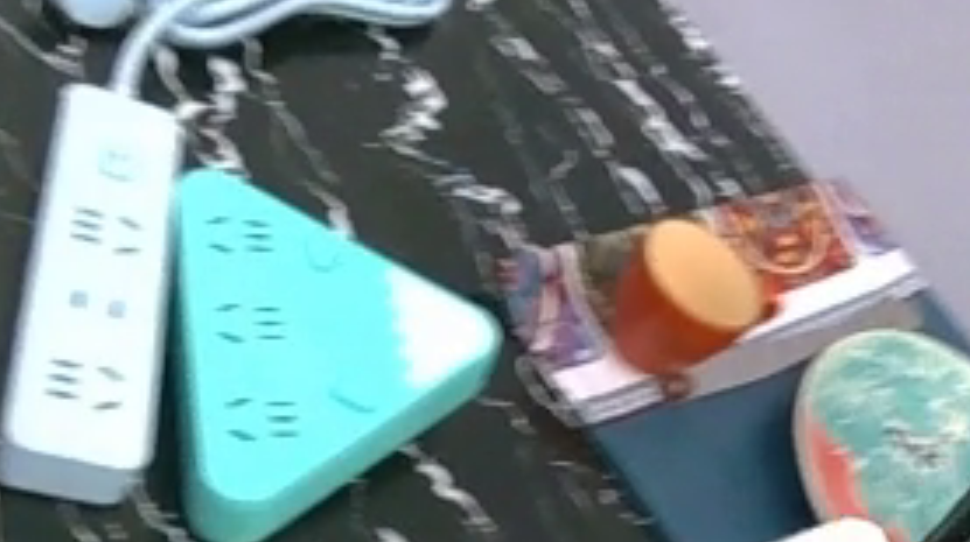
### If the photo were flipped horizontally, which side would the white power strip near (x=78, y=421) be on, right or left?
Right

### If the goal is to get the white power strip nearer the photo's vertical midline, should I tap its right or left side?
Left

